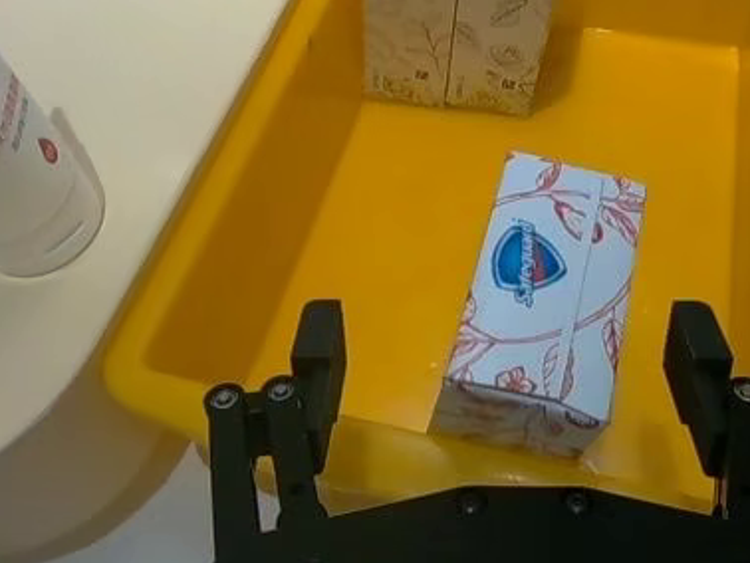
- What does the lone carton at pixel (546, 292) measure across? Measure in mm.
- 34 millimetres
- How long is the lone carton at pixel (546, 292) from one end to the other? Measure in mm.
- 65 millimetres
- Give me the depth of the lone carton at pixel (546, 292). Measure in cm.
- 16.9 centimetres
